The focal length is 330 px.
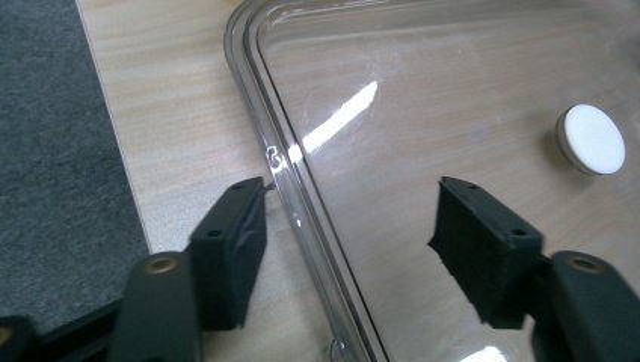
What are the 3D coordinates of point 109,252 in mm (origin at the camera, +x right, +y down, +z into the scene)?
(-431, 146, 663)

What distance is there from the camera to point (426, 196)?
0.132m

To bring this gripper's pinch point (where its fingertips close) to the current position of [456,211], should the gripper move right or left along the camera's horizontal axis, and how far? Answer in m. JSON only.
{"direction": "right", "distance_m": 0.025}

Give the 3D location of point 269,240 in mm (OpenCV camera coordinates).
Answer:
(-17, 19, 107)

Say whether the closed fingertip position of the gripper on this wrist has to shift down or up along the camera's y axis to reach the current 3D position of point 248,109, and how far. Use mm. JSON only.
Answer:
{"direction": "up", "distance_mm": 34}

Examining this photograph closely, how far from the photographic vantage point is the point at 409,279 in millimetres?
116

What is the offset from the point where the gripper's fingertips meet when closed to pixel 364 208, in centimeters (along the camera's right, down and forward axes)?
(0.7, 0.3, 0.8)

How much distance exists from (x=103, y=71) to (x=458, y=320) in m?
0.152

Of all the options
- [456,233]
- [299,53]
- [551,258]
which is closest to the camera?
[551,258]

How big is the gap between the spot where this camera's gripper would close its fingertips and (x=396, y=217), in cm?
2.3

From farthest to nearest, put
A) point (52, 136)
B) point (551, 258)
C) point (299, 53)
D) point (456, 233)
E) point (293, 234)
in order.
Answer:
1. point (52, 136)
2. point (299, 53)
3. point (293, 234)
4. point (456, 233)
5. point (551, 258)

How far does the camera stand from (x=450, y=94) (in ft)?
0.521

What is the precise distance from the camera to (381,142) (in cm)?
13.5

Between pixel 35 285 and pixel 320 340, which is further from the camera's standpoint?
pixel 35 285

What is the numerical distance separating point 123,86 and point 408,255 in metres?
0.117

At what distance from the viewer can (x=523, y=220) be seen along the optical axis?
0.072 m

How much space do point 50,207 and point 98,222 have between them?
96mm

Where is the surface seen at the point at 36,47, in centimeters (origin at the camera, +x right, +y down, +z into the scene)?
(-67.2, -31.6, 77.0)

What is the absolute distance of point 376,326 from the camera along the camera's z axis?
106 millimetres

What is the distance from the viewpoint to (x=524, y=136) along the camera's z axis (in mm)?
164

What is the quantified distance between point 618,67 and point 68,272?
2.772 ft

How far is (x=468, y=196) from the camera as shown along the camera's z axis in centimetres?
8.4

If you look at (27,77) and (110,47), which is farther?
(27,77)

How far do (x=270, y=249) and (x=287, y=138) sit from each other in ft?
0.138

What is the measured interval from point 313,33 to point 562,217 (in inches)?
5.56

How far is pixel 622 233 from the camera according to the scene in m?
0.157

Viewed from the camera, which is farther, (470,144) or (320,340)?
(470,144)
